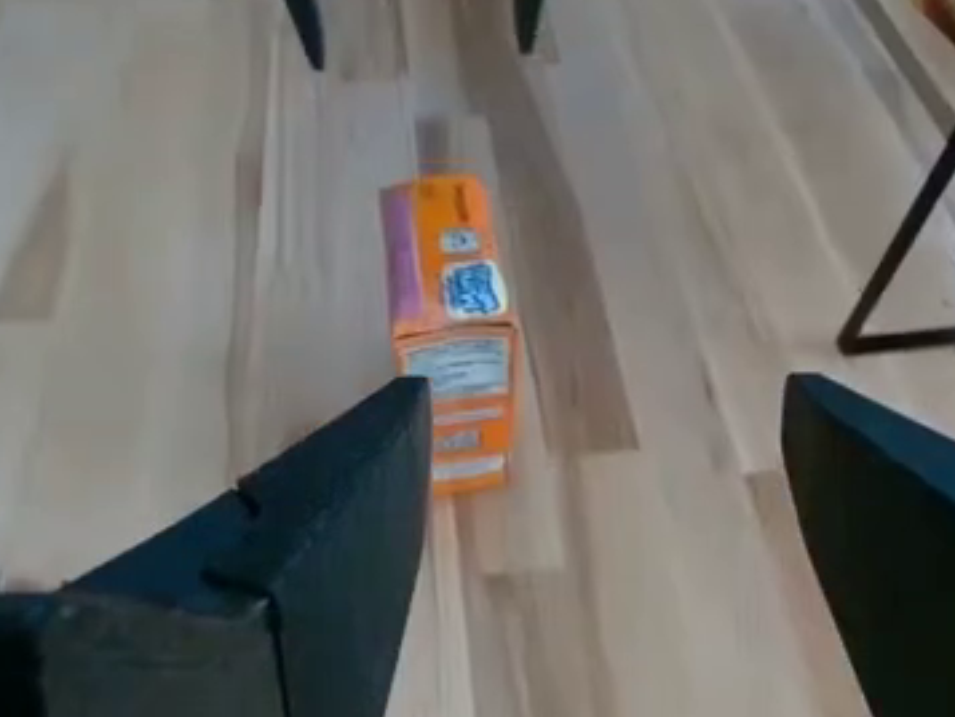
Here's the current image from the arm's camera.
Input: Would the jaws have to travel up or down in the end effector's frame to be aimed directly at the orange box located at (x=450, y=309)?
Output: down
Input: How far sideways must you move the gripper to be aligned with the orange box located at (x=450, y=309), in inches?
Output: left by 1.6
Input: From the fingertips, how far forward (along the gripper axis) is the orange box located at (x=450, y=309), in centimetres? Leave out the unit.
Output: 16.9
